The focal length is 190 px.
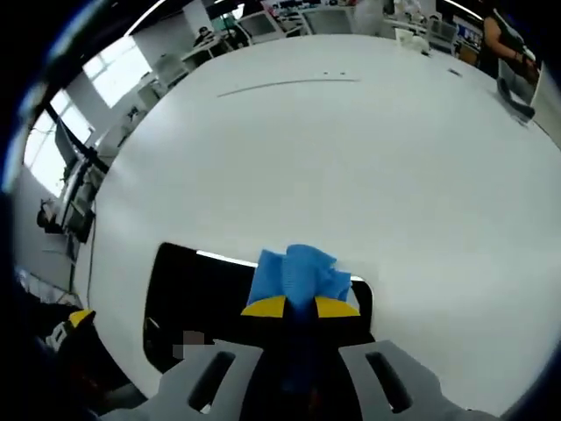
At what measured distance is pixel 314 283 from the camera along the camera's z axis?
0.106 m

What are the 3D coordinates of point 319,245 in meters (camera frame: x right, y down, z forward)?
(0.023, 0.025, 0.148)

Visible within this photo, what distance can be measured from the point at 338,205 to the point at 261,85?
313 millimetres

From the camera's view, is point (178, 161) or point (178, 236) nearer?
point (178, 236)

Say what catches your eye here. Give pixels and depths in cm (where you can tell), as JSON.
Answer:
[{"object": "mirror", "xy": [196, 294]}, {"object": "blue cloth", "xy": [298, 276], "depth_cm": 10.6}]

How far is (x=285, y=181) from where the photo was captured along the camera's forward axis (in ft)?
0.599

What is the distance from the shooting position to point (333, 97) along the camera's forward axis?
0.239 m

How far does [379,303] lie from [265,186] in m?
0.150

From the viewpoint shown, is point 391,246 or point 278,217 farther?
point 278,217

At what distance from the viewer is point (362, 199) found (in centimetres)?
15.8

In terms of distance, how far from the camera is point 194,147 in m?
0.253

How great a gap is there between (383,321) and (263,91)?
38.1 centimetres

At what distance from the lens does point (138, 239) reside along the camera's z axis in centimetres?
19.9

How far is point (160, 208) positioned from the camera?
0.692 ft

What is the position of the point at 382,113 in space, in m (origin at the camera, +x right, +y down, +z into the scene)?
(0.125, -0.139, 0.205)

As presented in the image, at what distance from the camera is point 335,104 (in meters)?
0.229

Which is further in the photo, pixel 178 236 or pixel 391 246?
pixel 178 236

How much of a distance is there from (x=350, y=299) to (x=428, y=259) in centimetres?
7.6
